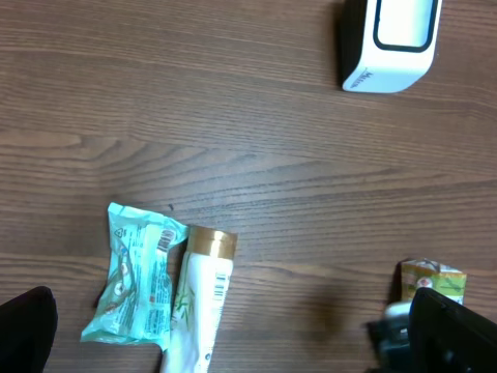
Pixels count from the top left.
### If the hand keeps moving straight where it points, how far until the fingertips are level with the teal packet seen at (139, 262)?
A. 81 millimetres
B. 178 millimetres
B

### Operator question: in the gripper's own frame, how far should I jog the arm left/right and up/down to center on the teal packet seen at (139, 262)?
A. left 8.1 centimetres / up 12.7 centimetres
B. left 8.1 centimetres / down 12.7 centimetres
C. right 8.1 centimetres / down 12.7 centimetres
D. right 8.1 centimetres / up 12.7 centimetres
B

